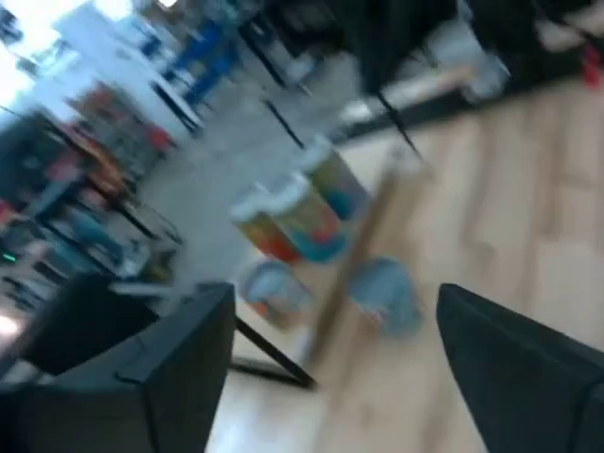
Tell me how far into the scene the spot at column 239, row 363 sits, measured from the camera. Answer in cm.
That's 49.9 cm.
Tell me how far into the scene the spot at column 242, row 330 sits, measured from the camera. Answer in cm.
Close to 38.9 cm.
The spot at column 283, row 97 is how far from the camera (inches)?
182.4 in from the camera.
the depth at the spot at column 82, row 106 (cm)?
Around 489.9 cm.
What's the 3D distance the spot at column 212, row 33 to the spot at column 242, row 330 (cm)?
approx 591.4 cm
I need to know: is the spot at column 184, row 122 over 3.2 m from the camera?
Yep
